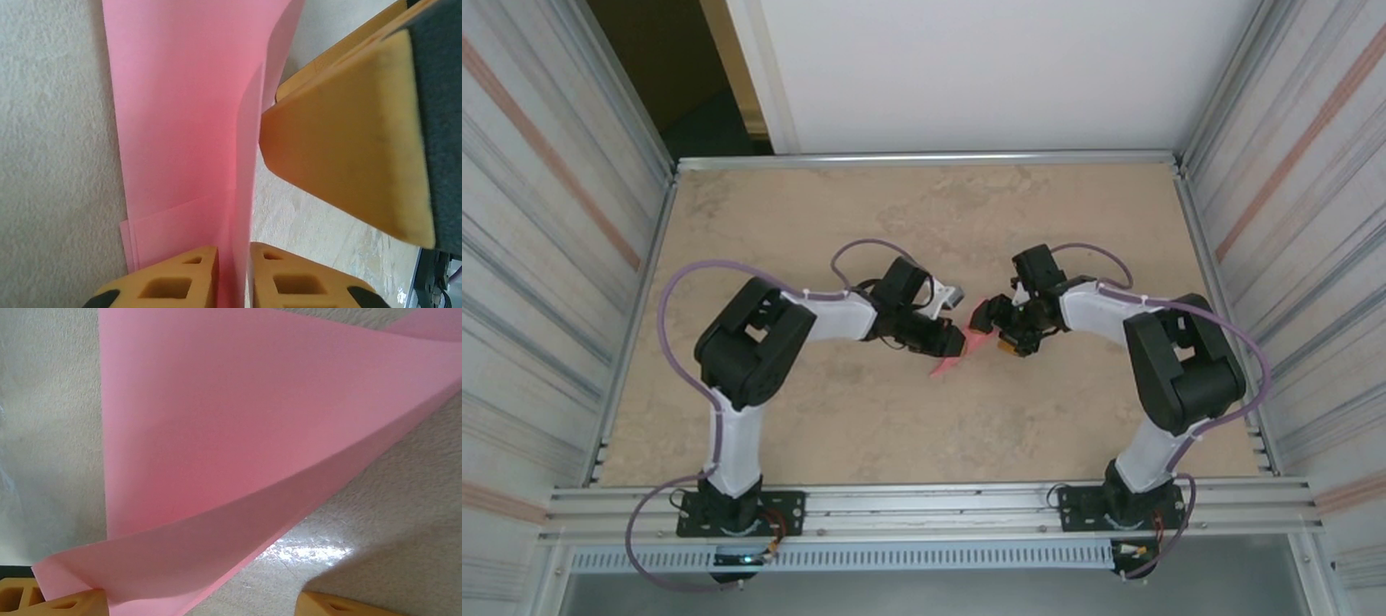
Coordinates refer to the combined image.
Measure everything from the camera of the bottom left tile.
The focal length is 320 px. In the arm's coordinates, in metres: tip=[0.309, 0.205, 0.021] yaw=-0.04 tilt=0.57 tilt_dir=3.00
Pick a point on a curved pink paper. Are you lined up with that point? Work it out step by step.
Curved pink paper: pixel (229, 419)
Going straight down, the gripper lands at: (224, 580)
Gap right in the picture ≈ 0.001 m
Gap up in the picture ≈ 0.053 m
Picture right, in the arm's axes = (cos(yaw), sin(yaw)) = (cos(-0.04), sin(-0.04)) = (0.999, -0.040)
Picture up, in the arm's axes = (-sin(yaw), cos(yaw)) = (0.040, 0.999)
Move = gap right × picture right + gap up × picture up = 0.001 × (0.999, -0.040) + 0.053 × (0.040, 0.999) = (0.003, 0.053) m
New position = tip + move = (0.309, 0.205) + (0.003, 0.053) = (0.312, 0.258) m
Length of the move = √(0.003² + 0.053²) = 0.053 m
Lined up (within 0.02 m)? 0.053 ≥ 0.02, so no
